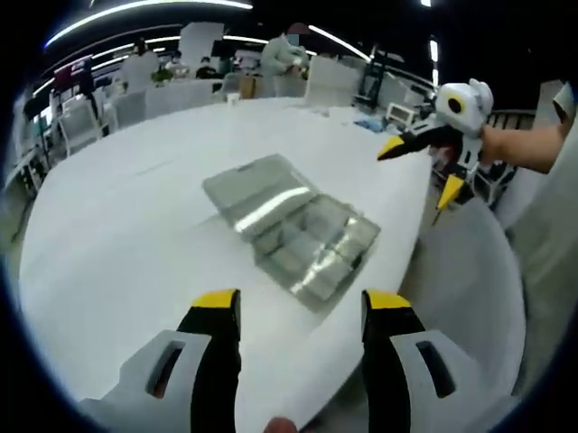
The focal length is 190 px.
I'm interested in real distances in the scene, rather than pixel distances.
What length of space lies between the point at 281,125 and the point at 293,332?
73.2cm

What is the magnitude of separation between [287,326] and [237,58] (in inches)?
178.64

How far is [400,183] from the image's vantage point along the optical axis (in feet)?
1.739

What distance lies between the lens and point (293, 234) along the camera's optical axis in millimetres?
251

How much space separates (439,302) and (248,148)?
0.575m

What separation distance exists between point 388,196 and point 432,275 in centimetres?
25.0

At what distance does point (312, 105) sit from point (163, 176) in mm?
1105

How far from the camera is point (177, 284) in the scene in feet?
0.672

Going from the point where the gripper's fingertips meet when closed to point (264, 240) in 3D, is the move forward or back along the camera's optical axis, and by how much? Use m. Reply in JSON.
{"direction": "forward", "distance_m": 0.120}

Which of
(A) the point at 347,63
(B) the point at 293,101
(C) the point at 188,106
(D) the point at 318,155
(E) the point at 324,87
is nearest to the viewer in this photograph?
(D) the point at 318,155

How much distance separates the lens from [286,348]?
0.176 metres

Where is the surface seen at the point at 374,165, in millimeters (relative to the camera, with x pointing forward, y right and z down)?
(591, 255, -146)

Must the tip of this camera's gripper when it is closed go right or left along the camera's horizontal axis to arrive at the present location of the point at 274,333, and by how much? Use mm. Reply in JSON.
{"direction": "left", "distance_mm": 25}

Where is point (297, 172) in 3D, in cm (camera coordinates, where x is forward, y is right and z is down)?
(35.3, 0.0, -6.8)

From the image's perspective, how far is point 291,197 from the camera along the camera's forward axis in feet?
1.041

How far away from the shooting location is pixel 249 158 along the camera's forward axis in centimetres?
48.1

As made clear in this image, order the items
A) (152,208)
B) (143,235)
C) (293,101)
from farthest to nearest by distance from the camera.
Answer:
(293,101) > (152,208) > (143,235)

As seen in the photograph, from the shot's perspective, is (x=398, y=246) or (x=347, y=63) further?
(x=347, y=63)

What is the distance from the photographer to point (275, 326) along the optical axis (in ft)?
0.643

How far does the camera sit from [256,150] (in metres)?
0.525

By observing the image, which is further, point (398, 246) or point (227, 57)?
point (227, 57)

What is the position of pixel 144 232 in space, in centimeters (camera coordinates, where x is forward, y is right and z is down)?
(24.9, -26.2, 3.9)

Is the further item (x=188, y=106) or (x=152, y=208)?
(x=188, y=106)

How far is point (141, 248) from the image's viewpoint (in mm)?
225

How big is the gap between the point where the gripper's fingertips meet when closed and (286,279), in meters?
0.128

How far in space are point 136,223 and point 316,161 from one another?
1.525ft

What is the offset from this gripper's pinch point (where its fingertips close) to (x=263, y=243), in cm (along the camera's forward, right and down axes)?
(12.1, -4.2, -0.6)
